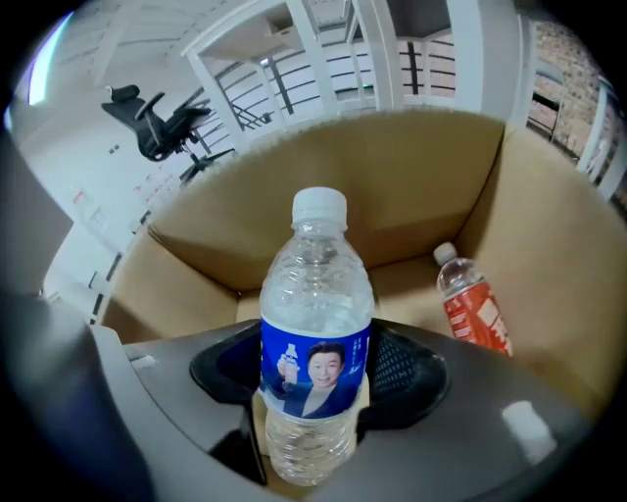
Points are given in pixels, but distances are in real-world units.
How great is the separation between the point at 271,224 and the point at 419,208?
0.499 ft

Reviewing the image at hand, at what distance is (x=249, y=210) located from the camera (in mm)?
126

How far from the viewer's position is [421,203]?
127 millimetres

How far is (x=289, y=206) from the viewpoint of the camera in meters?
0.126

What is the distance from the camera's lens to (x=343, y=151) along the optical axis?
9.2 centimetres

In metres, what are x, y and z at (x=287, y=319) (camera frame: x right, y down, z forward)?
(-0.012, 0.029, 0.057)

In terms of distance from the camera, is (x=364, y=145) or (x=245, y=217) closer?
(x=364, y=145)

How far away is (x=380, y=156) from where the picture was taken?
9.4cm

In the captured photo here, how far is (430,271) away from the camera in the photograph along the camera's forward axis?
186 millimetres

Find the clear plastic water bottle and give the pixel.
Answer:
(315, 295)

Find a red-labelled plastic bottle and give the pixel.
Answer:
(475, 315)

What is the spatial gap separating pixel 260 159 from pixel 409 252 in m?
0.214

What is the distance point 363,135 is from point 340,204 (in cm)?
5.5

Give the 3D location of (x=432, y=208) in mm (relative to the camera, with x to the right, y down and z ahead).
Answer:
(125, -42, 131)

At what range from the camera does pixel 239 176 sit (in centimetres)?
10.1

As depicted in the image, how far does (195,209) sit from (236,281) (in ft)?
0.493

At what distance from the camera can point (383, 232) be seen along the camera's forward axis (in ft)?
0.523

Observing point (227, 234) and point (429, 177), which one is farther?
point (227, 234)

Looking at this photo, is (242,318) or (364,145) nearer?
(364,145)
